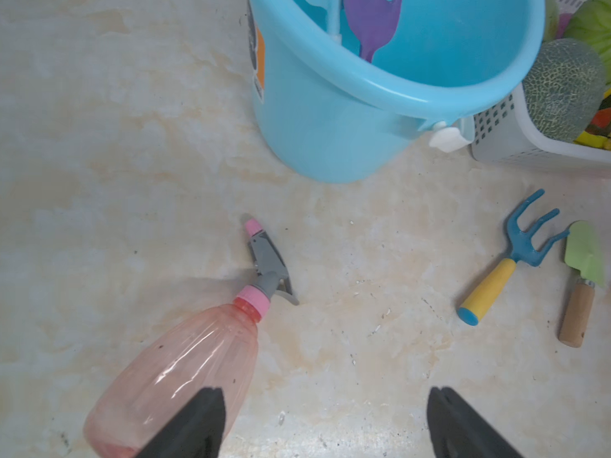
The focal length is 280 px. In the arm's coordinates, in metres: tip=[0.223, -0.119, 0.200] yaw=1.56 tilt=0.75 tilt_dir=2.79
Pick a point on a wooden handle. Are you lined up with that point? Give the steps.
Wooden handle: at (579, 308)
Where the gripper would land, going straight down: (259, 333)
Error right in the image ≈ 0.403 m
Error up in the image ≈ 0.019 m
Image right, in the arm's axes = (cos(yaw), sin(yaw)) = (cos(1.56), sin(1.56)) = (0.011, 1.000)
Image up, in the arm's axes = (-sin(yaw), cos(yaw)) = (-1.000, 0.011)
Move = error right * image right + error up * image up = 0.403 * (0.011, 1.000) + 0.019 * (-1.000, 0.011) = (-0.015, 0.403) m
New position = tip + move = (0.223, -0.119) + (-0.015, 0.403) = (0.208, 0.284) m
Distance to move = sqrt((-0.015)^2 + 0.403^2) = 0.403 m
Lined up (within 0.02 m)? 0.403 >= 0.02, so no
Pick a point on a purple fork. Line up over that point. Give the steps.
Purple fork: at (373, 13)
Where the gripper would land, going straight down: (259, 333)
Error right in the image ≈ 0.065 m
Error up in the image ≈ 0.235 m
Image right, in the arm's axes = (cos(yaw), sin(yaw)) = (cos(1.56), sin(1.56)) = (0.011, 1.000)
Image up, in the arm's axes = (-sin(yaw), cos(yaw)) = (-1.000, 0.011)
Move = error right * image right + error up * image up = 0.065 * (0.011, 1.000) + 0.235 * (-1.000, 0.011) = (-0.234, 0.068) m
New position = tip + move = (0.223, -0.119) + (-0.234, 0.068) = (-0.011, -0.051) m
Distance to move = sqrt((-0.234)^2 + 0.068^2) = 0.244 m
Already lined up (within 0.02 m)? 0.244 >= 0.02, so no
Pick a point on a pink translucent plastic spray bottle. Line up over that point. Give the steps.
Pink translucent plastic spray bottle: at (204, 354)
Where the gripper would land, going straight down: (259, 333)
Error right in the image ≈ -0.045 m
Error up in the image ≈ -0.006 m
Image right, in the arm's axes = (cos(yaw), sin(yaw)) = (cos(1.56), sin(1.56)) = (0.011, 1.000)
Image up, in the arm's axes = (-sin(yaw), cos(yaw)) = (-1.000, 0.011)
Move = error right * image right + error up * image up = -0.045 * (0.011, 1.000) + (-0.006) * (-1.000, 0.011) = (0.006, -0.045) m
New position = tip + move = (0.223, -0.119) + (0.006, -0.045) = (0.229, -0.164) m
Distance to move = sqrt(0.006^2 + (-0.045)^2) = 0.045 m
Already lined up (within 0.02 m)? 0.045 >= 0.02, so no
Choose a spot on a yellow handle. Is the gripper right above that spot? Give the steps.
Yellow handle: at (479, 302)
Where the gripper would land, going straight down: (259, 333)
Error right in the image ≈ 0.244 m
Error up in the image ≈ 0.027 m
Image right, in the arm's axes = (cos(yaw), sin(yaw)) = (cos(1.56), sin(1.56)) = (0.011, 1.000)
Image up, in the arm's axes = (-sin(yaw), cos(yaw)) = (-1.000, 0.011)
Move = error right * image right + error up * image up = 0.244 * (0.011, 1.000) + 0.027 * (-1.000, 0.011) = (-0.024, 0.244) m
New position = tip + move = (0.223, -0.119) + (-0.024, 0.244) = (0.199, 0.125) m
Distance to move = sqrt((-0.024)^2 + 0.244^2) = 0.245 m
Lined up (within 0.02 m)? 0.245 >= 0.02, so no
